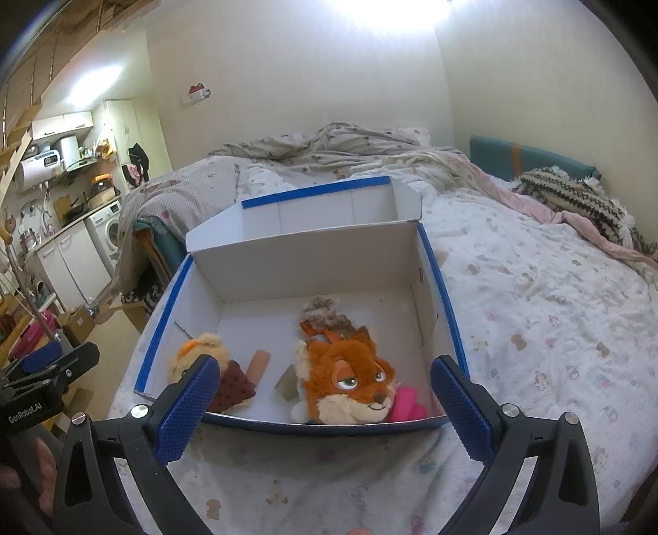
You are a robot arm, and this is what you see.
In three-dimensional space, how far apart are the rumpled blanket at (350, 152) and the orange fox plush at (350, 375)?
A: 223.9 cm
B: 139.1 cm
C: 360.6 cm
B: 139.1 cm
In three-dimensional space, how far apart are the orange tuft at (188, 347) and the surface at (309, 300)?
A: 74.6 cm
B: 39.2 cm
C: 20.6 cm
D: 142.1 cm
C: 20.6 cm
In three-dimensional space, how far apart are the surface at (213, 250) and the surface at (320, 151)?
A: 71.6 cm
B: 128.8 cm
B: 128.8 cm
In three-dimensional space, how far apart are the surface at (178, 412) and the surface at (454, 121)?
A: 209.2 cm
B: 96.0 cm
A: 209.2 cm
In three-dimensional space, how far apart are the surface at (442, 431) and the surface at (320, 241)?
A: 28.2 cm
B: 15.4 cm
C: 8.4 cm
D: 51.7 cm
A: 28.2 cm
